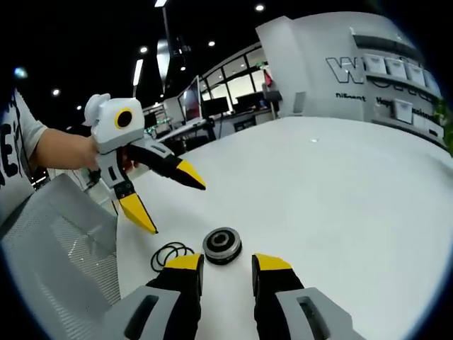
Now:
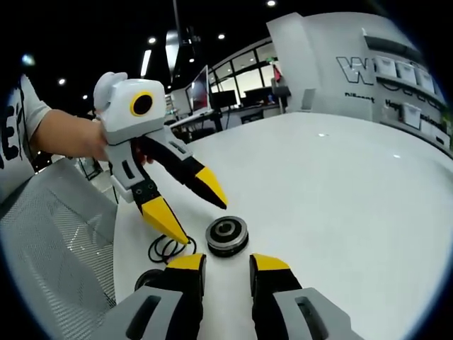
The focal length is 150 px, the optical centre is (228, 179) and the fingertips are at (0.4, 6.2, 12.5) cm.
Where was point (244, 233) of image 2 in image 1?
[237, 242]
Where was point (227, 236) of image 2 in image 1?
[222, 246]
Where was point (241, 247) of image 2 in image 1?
[235, 255]
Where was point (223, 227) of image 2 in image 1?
[218, 238]
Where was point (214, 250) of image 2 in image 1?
[211, 259]
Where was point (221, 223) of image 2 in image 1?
[216, 234]
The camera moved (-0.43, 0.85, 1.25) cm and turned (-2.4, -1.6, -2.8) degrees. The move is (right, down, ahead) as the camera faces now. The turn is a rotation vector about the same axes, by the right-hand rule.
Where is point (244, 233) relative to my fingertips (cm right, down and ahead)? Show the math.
Same point in image 1: (237, 242)
Lens distortion: small
Corrected for the turn = (237, 242) rotated by (2.4, 1.6, 2.8) degrees = (238, 235)
Disparity in x = 238 - 244 = -6 px, too small to triangulate
Depth by eye ≈ 13.3 cm
Right of the camera ≈ 1.5 cm
Down from the camera ≈ 5.0 cm
Offset = (right, down, depth) - fingertips = (1.5, 5.0, 13.3) - (0.4, 6.2, 12.5) = (1.1, -1.2, 0.8) cm
Would the fingertips close on that exact spot? maybe
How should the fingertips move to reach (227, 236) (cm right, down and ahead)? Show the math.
Same point in image 1: (222, 246)
Lens distortion: small
Corrected for the turn = (222, 246) rotated by (2.4, 1.6, 2.8) degrees = (223, 238)
Disparity in x = 223 - 227 = -4 px, too small to triangulate
Depth by eye ≈ 13.1 cm
Right of the camera ≈ -0.1 cm
Down from the camera ≈ 5.3 cm
Offset = (right, down, depth) - fingertips = (-0.1, 5.3, 13.1) - (0.4, 6.2, 12.5) = (-0.5, -0.9, 0.6) cm
Would the fingertips close on that exact spot? maybe
